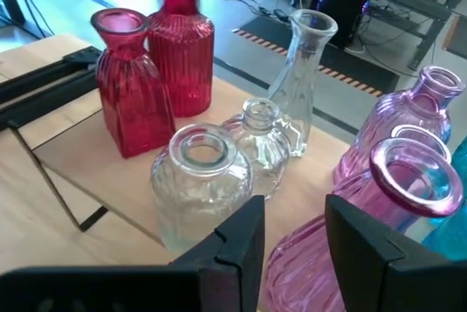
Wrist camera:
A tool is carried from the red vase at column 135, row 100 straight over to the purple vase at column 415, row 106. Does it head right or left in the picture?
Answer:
Right
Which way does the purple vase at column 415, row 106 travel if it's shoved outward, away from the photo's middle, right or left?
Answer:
Right
